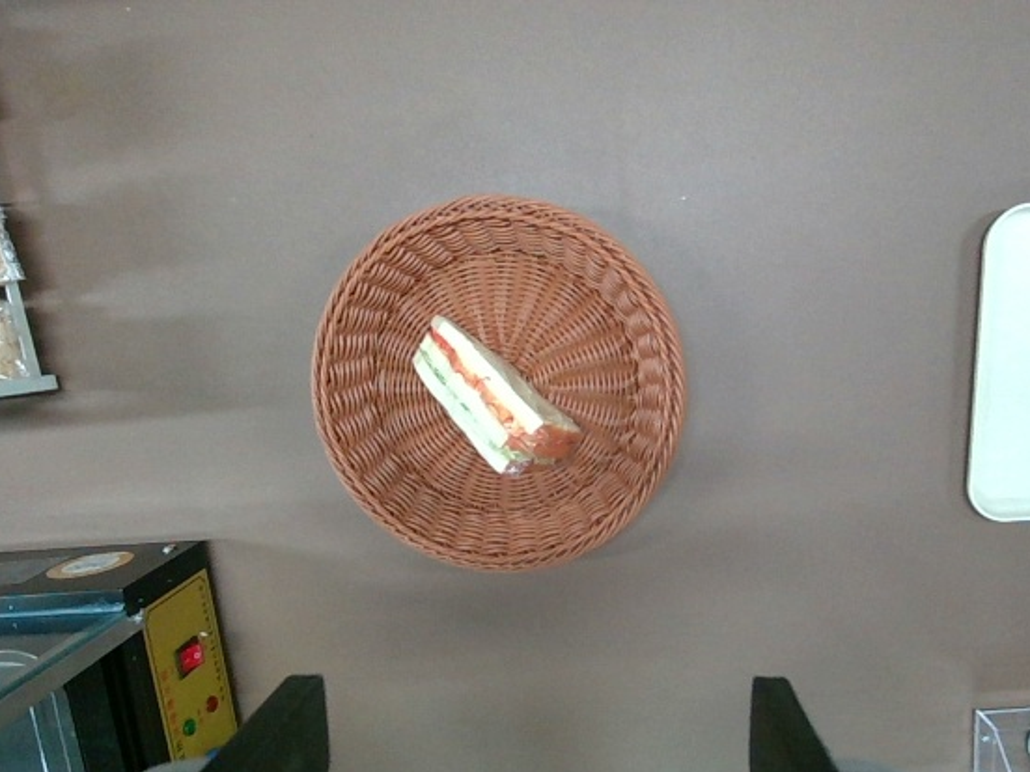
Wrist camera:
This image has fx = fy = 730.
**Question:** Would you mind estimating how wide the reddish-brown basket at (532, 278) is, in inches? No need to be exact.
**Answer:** 11 inches

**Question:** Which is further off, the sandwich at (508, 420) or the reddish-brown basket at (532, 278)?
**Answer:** the reddish-brown basket

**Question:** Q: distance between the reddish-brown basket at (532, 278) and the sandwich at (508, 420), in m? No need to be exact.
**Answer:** 0.15 meters

